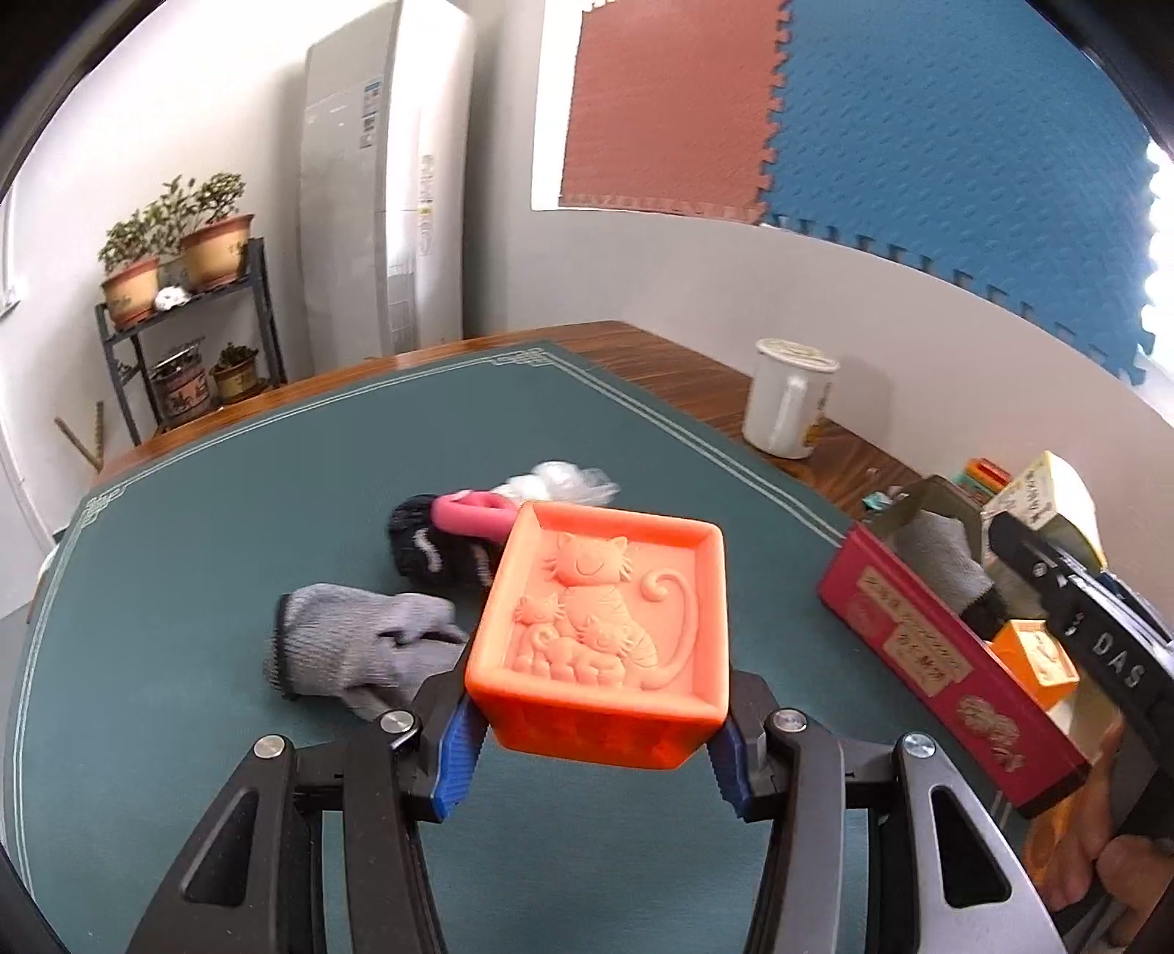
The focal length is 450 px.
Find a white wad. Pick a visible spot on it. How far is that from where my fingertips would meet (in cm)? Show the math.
Where the fingertips would meet: at (592, 633), depth ~ 13.1 cm
White wad: at (562, 481), depth ~ 29.8 cm
Ahead = object depth - fingertip depth = 29.8 - 13.1 = 16.7 cm
Right of the fingertips ~ -2.0 cm
Down from the fingertips ~ -5.7 cm
Straight-line distance = sqrt(ahead**2 + right**2 + down**2) = sqrt(16.7**2 + (-2.0)**2 + (-5.7)**2) = 17.8 cm
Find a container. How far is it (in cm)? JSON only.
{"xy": [947, 646], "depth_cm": 18.4}
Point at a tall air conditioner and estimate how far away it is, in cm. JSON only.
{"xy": [382, 199], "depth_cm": 85.6}
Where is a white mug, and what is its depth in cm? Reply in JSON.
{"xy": [789, 397], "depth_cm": 37.1}
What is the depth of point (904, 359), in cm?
40.7
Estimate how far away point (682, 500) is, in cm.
35.2
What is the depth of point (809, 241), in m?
0.452
